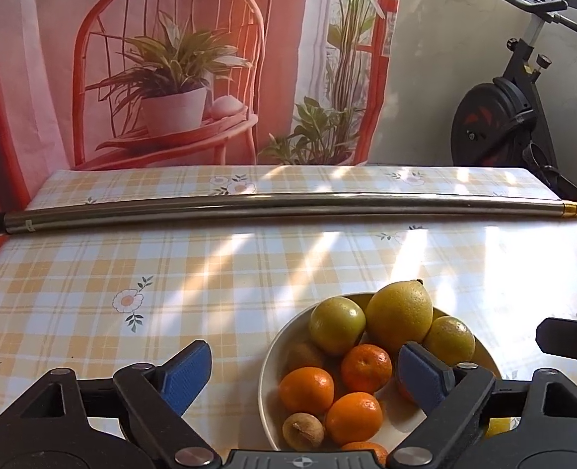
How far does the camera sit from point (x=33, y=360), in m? 0.260 m
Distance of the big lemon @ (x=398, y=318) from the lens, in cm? 27.3 cm
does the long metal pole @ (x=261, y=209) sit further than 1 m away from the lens no
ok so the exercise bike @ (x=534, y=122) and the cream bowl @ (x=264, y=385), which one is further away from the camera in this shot the exercise bike
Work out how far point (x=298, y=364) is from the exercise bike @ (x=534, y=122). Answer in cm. 121.3 cm
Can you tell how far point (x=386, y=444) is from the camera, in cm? 23.1 cm
